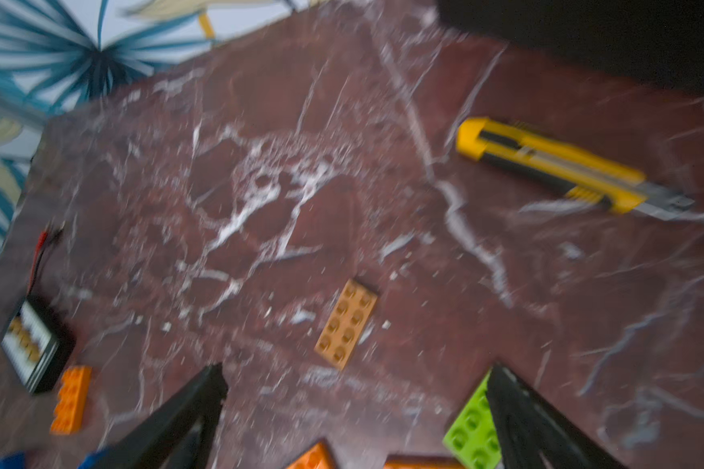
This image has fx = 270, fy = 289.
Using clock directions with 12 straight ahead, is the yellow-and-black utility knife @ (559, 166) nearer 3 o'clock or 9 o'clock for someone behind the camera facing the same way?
3 o'clock

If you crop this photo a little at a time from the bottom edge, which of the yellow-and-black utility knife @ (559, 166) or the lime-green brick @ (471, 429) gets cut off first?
the lime-green brick

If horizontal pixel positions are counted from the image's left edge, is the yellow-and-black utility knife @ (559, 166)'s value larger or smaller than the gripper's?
larger

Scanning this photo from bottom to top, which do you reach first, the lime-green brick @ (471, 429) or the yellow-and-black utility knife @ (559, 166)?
the lime-green brick

